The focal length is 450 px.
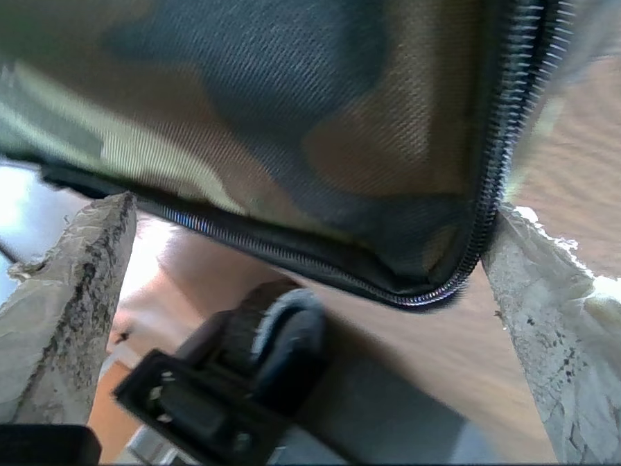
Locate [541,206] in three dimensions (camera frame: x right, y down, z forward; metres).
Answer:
(0.155, -0.017, 0.317)

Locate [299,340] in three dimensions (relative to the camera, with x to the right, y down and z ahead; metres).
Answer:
(-0.016, 0.141, 0.580)

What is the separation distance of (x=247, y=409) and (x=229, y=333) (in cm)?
10.3

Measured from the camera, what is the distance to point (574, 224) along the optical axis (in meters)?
0.314

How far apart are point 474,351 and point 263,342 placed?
0.238 meters

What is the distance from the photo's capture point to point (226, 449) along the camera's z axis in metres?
0.451

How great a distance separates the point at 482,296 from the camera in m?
0.415

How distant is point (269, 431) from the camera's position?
44.8cm

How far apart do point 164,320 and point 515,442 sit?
861 mm

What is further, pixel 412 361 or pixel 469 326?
pixel 412 361

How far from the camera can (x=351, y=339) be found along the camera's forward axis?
628mm

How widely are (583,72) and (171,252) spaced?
65.5 centimetres

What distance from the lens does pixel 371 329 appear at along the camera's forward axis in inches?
22.81

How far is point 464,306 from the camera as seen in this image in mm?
439

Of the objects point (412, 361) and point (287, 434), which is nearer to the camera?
point (287, 434)

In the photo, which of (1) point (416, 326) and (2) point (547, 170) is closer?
(2) point (547, 170)

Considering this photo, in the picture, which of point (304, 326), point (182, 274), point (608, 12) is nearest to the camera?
point (608, 12)

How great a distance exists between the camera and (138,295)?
3.604ft

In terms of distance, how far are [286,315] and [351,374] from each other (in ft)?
0.353

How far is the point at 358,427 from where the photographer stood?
50.8 centimetres

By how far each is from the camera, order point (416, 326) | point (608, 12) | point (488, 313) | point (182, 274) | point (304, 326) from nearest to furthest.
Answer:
point (608, 12), point (488, 313), point (416, 326), point (304, 326), point (182, 274)

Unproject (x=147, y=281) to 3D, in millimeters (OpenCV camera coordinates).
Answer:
(-362, 108, 960)

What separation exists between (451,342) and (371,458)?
0.502 feet
